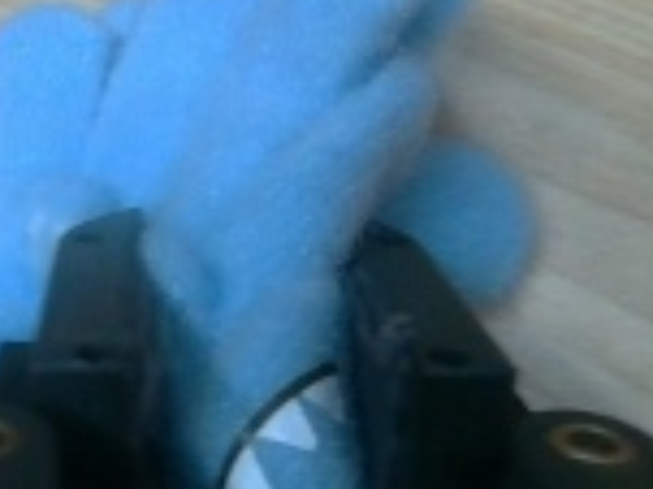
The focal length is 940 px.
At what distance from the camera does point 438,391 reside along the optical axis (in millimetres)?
71

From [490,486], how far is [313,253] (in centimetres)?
2.5

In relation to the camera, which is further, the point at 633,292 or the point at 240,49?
the point at 633,292

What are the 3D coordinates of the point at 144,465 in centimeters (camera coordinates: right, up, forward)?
(-1.5, -1.8, 7.5)

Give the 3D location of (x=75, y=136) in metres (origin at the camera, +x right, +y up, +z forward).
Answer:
(-0.027, 0.012, 0.100)

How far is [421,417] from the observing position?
72 mm

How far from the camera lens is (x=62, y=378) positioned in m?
0.067

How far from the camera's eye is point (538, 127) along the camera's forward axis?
12.7 centimetres

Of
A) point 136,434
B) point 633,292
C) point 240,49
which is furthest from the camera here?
point 633,292

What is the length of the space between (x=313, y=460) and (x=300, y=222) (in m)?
0.021

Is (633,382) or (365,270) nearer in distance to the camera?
(365,270)

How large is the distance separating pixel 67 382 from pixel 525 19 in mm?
90

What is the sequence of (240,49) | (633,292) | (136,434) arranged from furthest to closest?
(633,292)
(240,49)
(136,434)

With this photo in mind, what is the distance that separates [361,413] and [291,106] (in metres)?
0.029

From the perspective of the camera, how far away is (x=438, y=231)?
0.107 m

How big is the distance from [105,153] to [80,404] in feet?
0.125

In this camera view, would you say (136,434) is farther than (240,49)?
No

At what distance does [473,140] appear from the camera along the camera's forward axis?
12.6 cm

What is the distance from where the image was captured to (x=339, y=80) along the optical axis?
9.0cm

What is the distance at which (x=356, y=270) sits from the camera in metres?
0.087

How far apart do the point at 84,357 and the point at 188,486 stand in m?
0.016

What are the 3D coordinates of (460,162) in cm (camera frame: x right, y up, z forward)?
(1.5, 1.0, 11.9)

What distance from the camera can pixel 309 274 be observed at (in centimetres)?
8.5
